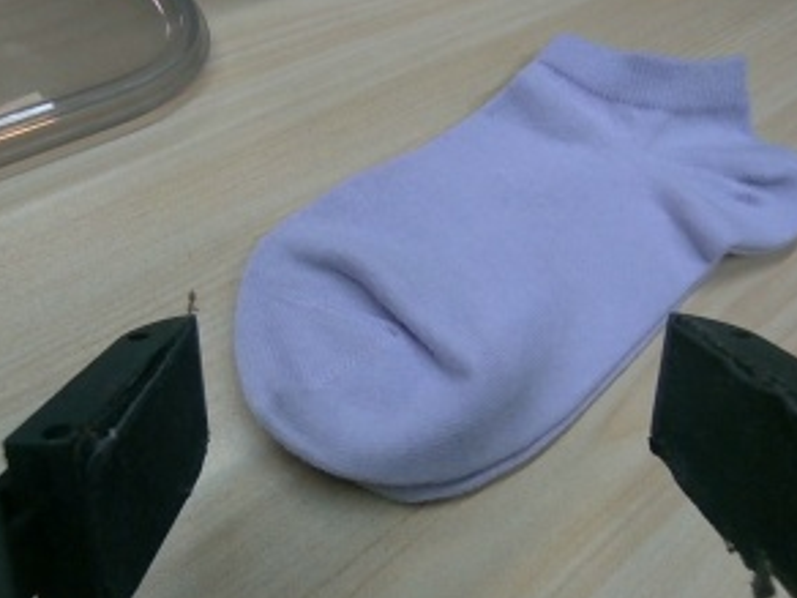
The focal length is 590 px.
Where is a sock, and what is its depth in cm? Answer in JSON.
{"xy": [517, 263], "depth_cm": 16.3}
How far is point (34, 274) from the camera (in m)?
0.138
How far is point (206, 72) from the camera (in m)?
0.181
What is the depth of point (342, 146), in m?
0.174
